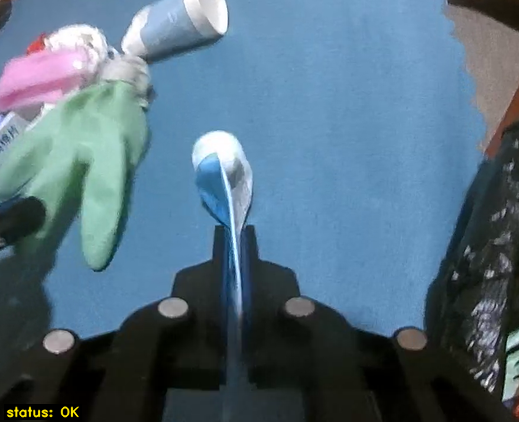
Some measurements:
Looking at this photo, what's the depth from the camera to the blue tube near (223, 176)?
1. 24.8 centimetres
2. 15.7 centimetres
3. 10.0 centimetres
2
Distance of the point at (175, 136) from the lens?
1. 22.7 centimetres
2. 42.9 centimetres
1
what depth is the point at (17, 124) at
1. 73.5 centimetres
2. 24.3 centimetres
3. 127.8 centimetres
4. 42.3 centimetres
2
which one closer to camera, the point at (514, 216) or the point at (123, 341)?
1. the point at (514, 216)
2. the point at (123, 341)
2
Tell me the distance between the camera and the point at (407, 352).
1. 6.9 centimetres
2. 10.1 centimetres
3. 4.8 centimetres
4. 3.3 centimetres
1
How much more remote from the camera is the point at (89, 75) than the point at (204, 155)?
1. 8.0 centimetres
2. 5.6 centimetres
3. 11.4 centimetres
2
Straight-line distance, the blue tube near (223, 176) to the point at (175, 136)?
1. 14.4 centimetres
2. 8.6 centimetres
2
